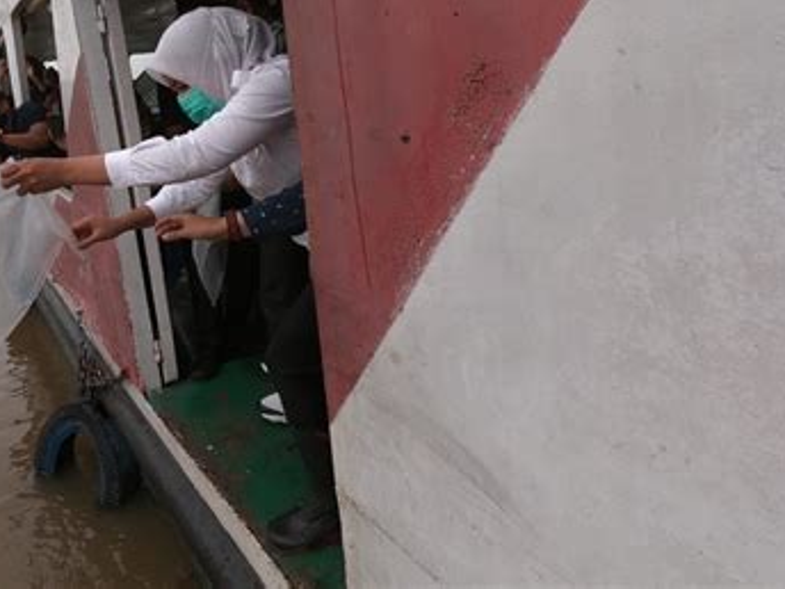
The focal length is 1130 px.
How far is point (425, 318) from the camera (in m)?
2.11
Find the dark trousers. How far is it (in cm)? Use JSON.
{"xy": [302, 382], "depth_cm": 293.7}
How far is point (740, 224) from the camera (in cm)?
163.4
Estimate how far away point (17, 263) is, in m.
3.50
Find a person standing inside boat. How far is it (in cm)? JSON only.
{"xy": [213, 163], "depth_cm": 282.2}
